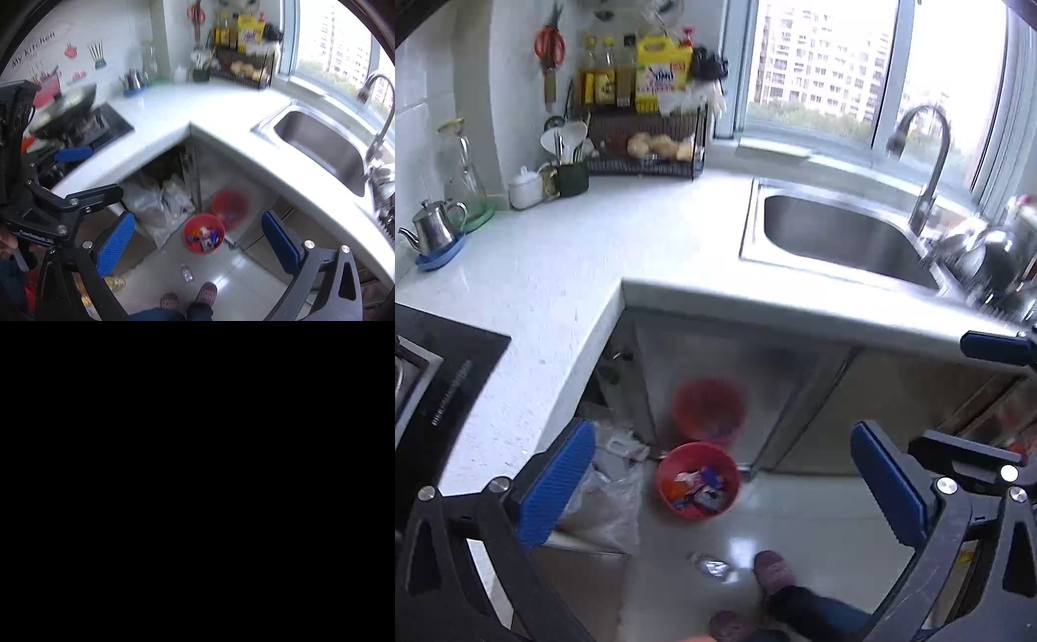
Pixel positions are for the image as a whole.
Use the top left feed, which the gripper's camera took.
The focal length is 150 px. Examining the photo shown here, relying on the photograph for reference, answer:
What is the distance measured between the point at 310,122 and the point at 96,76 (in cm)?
99.5

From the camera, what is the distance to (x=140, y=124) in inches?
17.70

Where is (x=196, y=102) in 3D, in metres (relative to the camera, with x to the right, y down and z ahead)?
(-0.004, -0.238, 0.508)

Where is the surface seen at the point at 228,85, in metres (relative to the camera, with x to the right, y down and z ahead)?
(0.137, -0.373, 0.599)

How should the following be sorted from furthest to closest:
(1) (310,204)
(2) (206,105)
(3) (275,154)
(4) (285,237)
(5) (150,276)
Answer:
(5) (150,276)
(2) (206,105)
(3) (275,154)
(1) (310,204)
(4) (285,237)

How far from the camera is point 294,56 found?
17.97 inches

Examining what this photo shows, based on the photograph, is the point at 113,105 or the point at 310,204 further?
the point at 113,105

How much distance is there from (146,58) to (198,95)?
0.347 metres

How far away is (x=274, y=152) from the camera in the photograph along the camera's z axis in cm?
32.8

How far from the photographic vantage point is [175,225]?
0.857 metres

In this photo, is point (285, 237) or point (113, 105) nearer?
point (285, 237)

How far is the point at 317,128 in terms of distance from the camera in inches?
17.56

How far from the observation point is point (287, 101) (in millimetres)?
499

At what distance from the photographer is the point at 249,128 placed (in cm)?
39.3

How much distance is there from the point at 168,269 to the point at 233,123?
92.6 cm

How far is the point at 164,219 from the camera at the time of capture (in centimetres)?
80.6

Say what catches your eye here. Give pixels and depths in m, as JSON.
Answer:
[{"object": "white L-shaped counter", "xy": [222, 116], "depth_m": 0.439}, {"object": "red bin", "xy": [204, 233], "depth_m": 0.855}, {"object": "steel sink", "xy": [321, 148], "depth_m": 0.472}]

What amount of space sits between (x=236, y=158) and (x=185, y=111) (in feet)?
0.805
